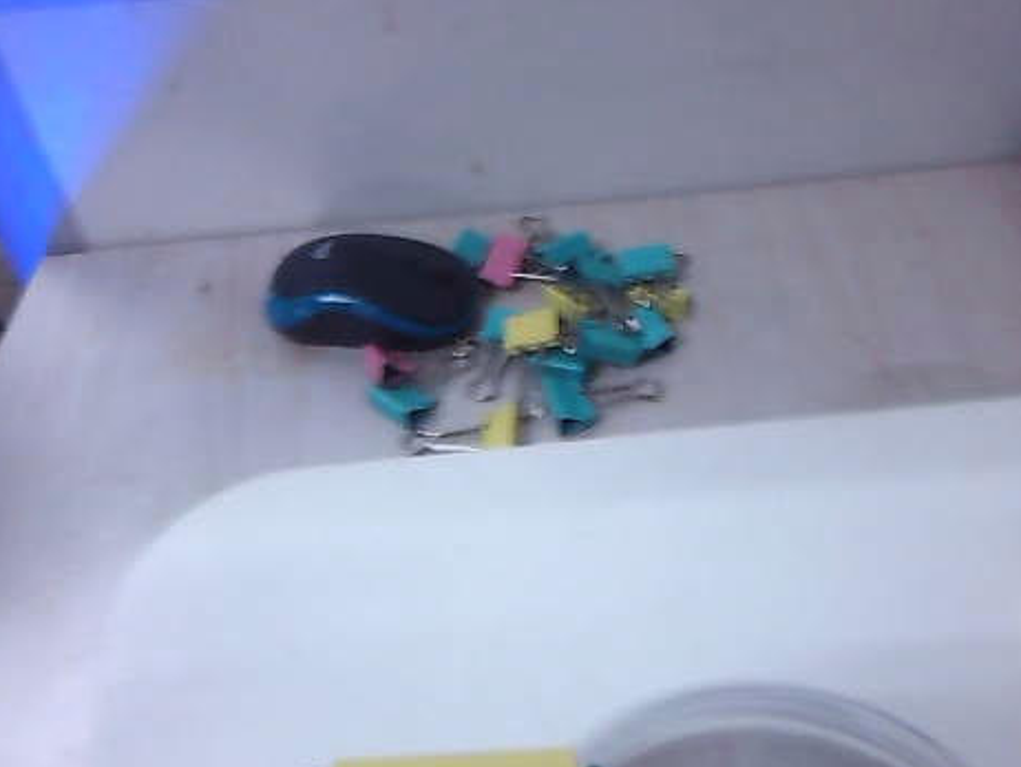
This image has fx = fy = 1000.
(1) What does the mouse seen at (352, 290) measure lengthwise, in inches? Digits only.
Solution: 3.7
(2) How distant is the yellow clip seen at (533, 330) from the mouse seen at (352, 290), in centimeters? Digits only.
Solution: 8.2
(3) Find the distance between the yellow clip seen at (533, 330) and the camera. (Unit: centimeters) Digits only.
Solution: 43.5
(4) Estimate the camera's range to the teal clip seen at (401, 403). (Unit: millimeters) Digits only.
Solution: 425
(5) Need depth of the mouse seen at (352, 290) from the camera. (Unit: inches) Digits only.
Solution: 17.4
